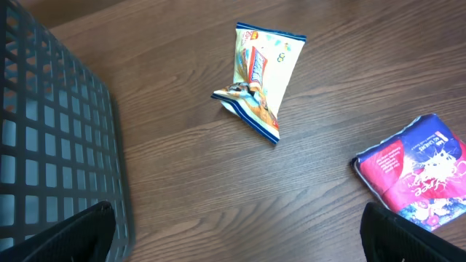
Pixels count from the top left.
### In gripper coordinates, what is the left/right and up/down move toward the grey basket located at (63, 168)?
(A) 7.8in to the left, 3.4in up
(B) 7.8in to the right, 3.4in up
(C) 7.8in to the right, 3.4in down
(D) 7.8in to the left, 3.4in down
D

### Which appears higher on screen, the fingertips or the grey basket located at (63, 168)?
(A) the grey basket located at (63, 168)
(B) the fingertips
A

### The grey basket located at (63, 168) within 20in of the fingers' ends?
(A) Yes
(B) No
A

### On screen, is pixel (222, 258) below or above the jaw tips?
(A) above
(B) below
B

